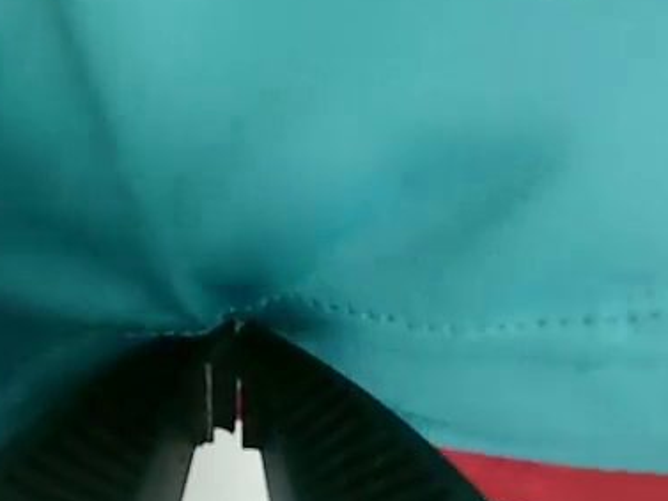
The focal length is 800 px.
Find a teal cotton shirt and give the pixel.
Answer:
(312, 69)

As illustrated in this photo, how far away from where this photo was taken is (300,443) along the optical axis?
10.4cm

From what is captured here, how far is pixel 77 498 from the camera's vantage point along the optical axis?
91 millimetres

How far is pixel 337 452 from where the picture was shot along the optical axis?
10.2 cm

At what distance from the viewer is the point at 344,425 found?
0.107 metres

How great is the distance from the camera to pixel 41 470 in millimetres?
95

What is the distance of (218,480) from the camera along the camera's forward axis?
18.5 cm

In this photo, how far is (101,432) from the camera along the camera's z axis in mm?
103

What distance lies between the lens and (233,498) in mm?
187

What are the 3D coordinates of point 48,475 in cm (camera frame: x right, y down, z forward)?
(-3.4, 2.7, 9.4)

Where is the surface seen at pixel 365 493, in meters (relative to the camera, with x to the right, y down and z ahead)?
(0.004, 0.028, 0.095)
